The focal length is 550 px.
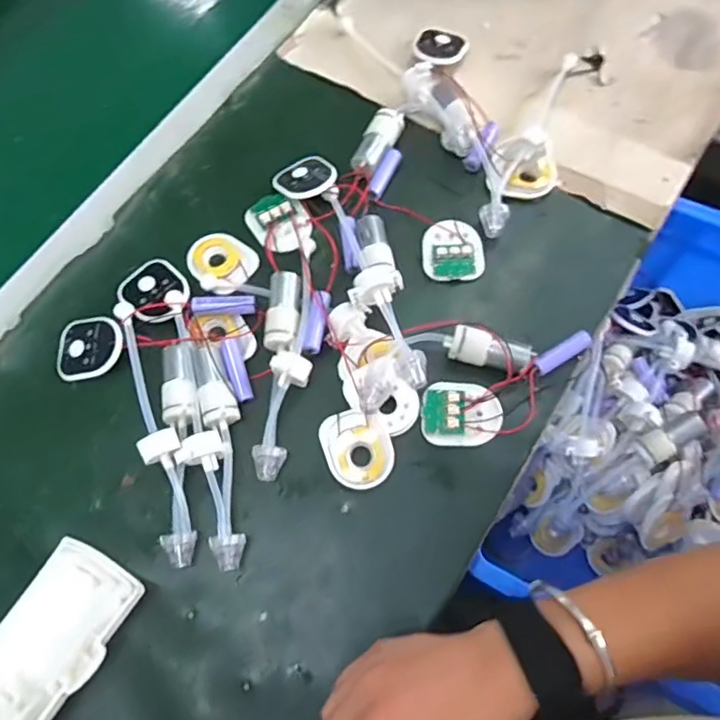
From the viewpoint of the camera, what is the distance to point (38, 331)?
44.9 centimetres

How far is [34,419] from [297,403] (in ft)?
0.674

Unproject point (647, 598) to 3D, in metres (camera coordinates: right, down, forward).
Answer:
(0.149, 0.124, 0.284)

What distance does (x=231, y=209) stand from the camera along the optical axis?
0.509 metres

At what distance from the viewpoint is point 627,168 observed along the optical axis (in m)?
0.512

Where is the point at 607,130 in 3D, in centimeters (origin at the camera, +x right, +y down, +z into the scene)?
(22.5, -20.8, 52.4)

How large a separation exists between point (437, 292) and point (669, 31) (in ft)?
1.237

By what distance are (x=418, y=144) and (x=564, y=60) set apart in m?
0.162

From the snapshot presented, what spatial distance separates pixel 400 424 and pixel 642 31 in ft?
1.580

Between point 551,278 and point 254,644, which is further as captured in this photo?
point 551,278

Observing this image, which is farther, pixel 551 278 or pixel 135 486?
pixel 551 278

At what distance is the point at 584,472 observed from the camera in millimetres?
519

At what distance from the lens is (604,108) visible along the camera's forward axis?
21.06 inches

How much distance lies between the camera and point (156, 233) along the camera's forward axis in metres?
0.495

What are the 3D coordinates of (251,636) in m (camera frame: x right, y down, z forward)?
(-0.073, 0.187, 0.363)

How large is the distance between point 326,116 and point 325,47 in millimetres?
86

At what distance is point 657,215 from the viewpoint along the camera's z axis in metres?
0.494

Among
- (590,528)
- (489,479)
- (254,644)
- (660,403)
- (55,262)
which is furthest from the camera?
(590,528)

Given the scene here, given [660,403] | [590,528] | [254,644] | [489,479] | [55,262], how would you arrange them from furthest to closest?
[590,528]
[660,403]
[55,262]
[489,479]
[254,644]

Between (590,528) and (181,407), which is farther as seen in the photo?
(590,528)

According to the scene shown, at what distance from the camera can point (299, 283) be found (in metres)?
0.448

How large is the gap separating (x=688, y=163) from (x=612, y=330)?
0.530 ft

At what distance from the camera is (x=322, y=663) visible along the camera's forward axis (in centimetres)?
35.7
